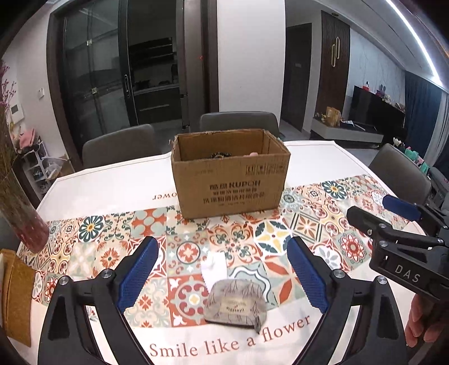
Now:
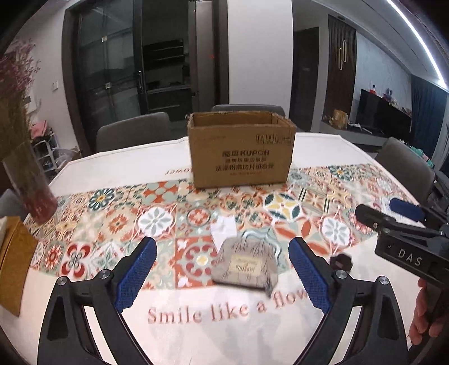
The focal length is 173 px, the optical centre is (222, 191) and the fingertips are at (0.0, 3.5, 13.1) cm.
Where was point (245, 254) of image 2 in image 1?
[235, 296]
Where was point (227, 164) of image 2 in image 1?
[215, 196]
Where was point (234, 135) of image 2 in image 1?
[222, 168]
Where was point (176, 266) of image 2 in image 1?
[171, 305]
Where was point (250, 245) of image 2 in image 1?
[240, 288]
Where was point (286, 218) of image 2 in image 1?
[277, 251]
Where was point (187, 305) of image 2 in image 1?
[184, 341]
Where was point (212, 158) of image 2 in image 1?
[199, 191]
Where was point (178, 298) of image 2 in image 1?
[175, 335]
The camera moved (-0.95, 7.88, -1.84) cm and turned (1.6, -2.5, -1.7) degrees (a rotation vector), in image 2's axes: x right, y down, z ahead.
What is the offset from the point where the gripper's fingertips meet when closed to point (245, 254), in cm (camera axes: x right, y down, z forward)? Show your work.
Same point in image 1: (235, 296)
Lens distortion: too large to triangulate
Depth ≈ 25.3 cm
Right of the camera ≈ 3.5 cm
Down from the camera ≈ 9.8 cm
From the fingertips = (right, down, depth) - fingertips = (3.5, 9.8, 25.3) - (0.0, 3.5, 13.1) = (3.5, 6.3, 12.2) cm
Between the fingers? no
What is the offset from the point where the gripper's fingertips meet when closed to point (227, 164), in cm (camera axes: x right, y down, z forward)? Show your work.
Same point in image 1: (215, 196)
Lens distortion: small
With the camera's turn undone = (215, 196) rotated by (-1.6, 2.5, 1.7) degrees = (222, 201)
Shift in y = 201 - 164 = 37 px
Pixels from centre = 201 - 191 = 10 px
Depth = (focal length · move down - pixels from centre · move ahead) / shift = (173 · 7.88 - 10 · (-1.84)) / 37 = (1363.24 - (-18.4)) / 37 = 1381.64 / 37 = 37.3 cm
Right of the camera = (x - centre x) · depth / focal length = (227 - 222) · 37.3 / 173 = 1.1 cm
Down from the camera = (y - centre y) · depth / focal length = (164 - 191) · 37.3 / 173 = -5.8 cm
From the fingertips = (right, down, depth) - fingertips = (1.1, -5.8, 37.3) - (0.0, 3.5, 13.1) = (1.1, -9.3, 24.2) cm
Between the fingers? no
